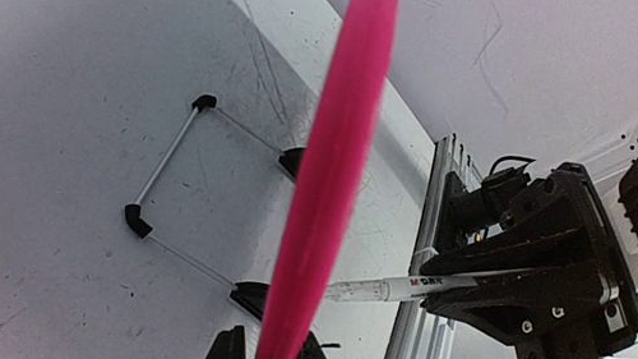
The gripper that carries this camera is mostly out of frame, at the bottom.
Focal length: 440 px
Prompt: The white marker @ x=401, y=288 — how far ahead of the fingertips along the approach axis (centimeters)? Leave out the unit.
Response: 5

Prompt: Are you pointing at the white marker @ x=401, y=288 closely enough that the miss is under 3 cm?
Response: No.

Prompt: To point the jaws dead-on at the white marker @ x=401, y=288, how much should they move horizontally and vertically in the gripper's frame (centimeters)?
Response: right 5, then down 4

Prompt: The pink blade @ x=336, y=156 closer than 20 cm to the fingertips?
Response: Yes.

